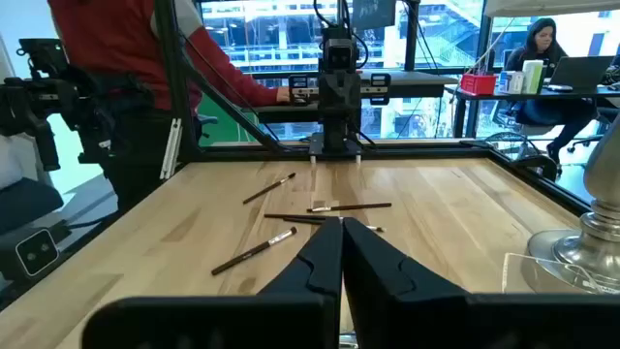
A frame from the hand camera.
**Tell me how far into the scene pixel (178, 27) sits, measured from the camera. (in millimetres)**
Around 686 mm.

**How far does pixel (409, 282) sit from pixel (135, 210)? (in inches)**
Around 22.6 in.

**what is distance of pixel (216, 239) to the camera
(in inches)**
Around 17.4 in.

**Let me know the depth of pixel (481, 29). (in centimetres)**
Around 328.5 cm.

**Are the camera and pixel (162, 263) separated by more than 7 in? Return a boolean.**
True

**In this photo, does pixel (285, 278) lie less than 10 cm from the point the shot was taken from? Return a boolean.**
True

